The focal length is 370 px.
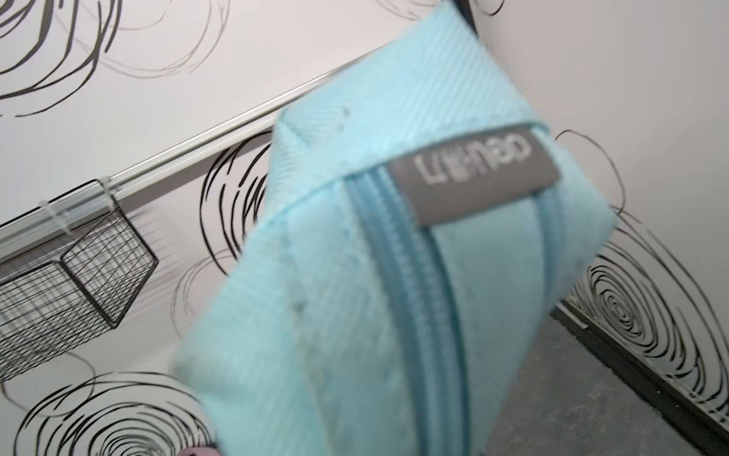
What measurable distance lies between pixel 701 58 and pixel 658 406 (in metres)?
0.39

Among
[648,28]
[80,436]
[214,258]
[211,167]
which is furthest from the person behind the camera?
[80,436]

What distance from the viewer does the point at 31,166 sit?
0.53m

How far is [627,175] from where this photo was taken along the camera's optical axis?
1.186 feet

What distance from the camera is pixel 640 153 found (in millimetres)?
331

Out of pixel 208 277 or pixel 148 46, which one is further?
pixel 208 277

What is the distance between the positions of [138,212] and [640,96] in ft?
2.10

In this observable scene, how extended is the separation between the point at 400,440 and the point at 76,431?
83.2 cm

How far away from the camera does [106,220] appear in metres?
0.54

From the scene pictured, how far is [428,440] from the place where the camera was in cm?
6.0

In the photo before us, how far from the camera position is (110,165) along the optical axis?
1.786 feet

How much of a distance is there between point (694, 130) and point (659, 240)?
13.1 cm

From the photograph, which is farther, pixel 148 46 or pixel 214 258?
pixel 214 258

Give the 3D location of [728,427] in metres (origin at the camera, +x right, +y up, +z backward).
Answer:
(0.398, -0.204, -0.370)

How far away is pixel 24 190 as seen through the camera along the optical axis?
0.54m

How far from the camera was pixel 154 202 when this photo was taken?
580mm

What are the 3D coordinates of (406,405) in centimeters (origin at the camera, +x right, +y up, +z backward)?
(0.7, -2.6, -6.0)

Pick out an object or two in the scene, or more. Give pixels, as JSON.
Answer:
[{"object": "pouch", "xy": [372, 319]}]
